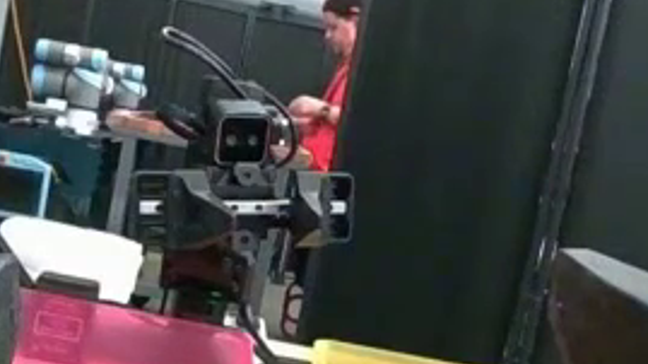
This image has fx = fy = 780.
[request] Tell me how far it is between the spot at (x=588, y=348) and the spot at (x=584, y=92). In centimeters, please. Tell me briefly.
[reply] Just about 143 centimeters.
[request] Measure the straight-line distance from the spot at (x=242, y=87) to the spot at (x=514, y=141). In centimeters, please. Answer in a sentence.
[reply] I get 95 centimeters.
[request] How distant is the spot at (x=627, y=230) from the spot at (x=37, y=222), in centimeters? Tell me briefly.
[reply] Straight line: 179 centimeters.
[request] Compared with the spot at (x=627, y=230), is the spot at (x=588, y=348) farther from the camera? Answer yes or no.
[reply] no
[request] depth check: the spot at (x=514, y=141) beyond the spot at (x=242, y=87)? Answer yes or no.
[reply] yes
[request] Are the camera and the spot at (x=37, y=222) separated by more than 100 centimeters? Answer yes or no.
[reply] yes
[request] Please compare the spot at (x=268, y=182) and the spot at (x=584, y=92) and say which is nearer to the camera. Tell me briefly.
[reply] Looks like the spot at (x=268, y=182).
